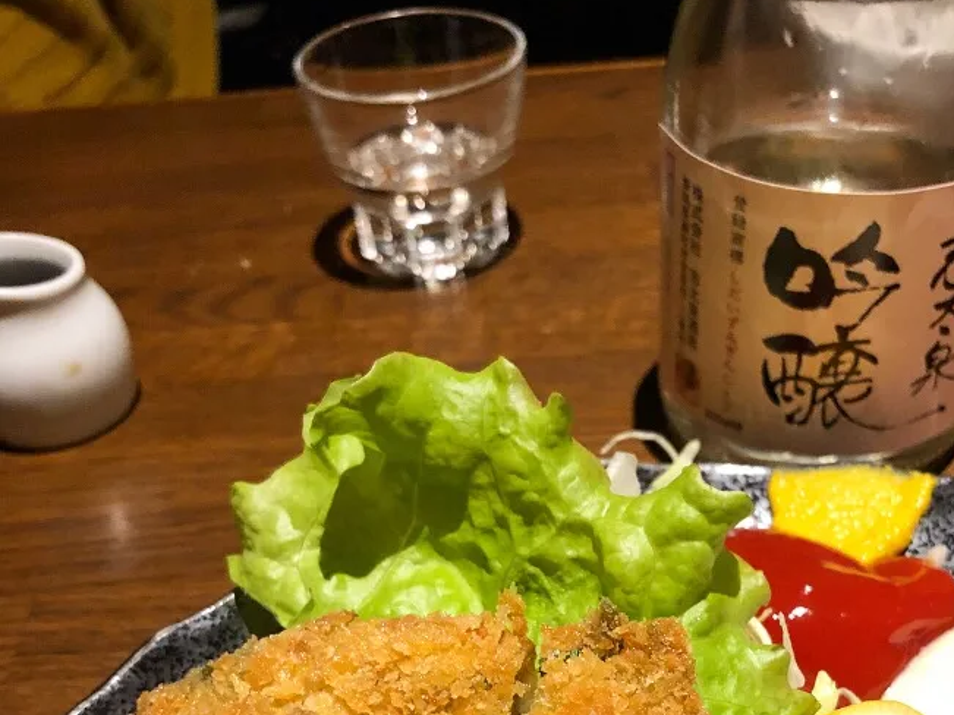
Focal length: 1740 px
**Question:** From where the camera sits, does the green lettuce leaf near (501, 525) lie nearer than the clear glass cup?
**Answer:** Yes.

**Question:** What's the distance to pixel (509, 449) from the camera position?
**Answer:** 29.5 centimeters or so.

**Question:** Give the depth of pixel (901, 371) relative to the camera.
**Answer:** Around 31.4 centimeters.

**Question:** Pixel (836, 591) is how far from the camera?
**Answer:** Somewhere near 29.7 centimeters.

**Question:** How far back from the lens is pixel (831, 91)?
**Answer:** Roughly 32.4 centimeters from the viewpoint.

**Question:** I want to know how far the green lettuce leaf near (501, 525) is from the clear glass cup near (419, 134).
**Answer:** Roughly 16.8 centimeters in a straight line.

